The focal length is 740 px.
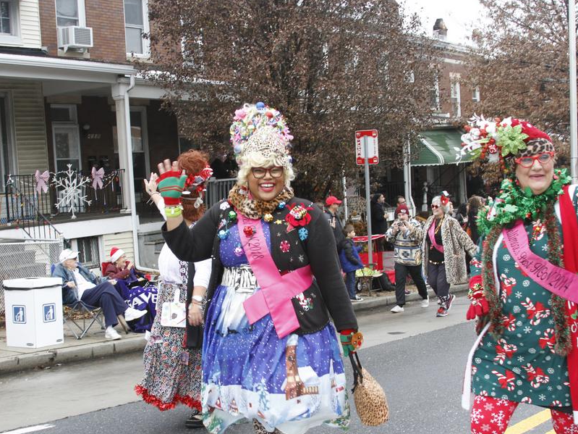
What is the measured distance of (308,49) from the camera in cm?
1354

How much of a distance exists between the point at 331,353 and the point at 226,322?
22.1 inches

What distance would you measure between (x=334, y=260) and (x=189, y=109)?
38.3ft

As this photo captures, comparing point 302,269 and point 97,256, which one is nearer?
point 302,269

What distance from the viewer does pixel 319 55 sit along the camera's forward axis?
13867 millimetres

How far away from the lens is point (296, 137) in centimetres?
1362

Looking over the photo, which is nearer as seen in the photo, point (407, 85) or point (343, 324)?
point (343, 324)

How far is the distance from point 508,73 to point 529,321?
18586 mm

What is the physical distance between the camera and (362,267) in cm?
1191

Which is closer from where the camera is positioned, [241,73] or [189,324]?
[189,324]

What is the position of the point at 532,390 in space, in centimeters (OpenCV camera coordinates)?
(119, 85, 364)

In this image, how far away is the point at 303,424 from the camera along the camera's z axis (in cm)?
367

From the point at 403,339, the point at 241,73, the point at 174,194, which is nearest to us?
the point at 174,194

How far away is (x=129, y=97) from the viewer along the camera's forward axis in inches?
651

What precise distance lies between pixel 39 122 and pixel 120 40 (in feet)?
9.99

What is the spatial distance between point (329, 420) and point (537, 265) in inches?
50.9

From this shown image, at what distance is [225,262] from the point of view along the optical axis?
3.83 meters

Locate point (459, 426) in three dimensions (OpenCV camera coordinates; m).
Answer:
(1.26, 1.55, 5.50)

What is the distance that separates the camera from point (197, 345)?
4.96m

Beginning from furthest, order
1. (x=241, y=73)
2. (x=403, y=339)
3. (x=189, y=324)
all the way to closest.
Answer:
(x=241, y=73)
(x=403, y=339)
(x=189, y=324)

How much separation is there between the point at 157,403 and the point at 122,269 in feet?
18.6

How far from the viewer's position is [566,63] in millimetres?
20826

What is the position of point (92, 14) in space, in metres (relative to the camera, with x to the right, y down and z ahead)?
(-4.73, -4.87, 17.89)
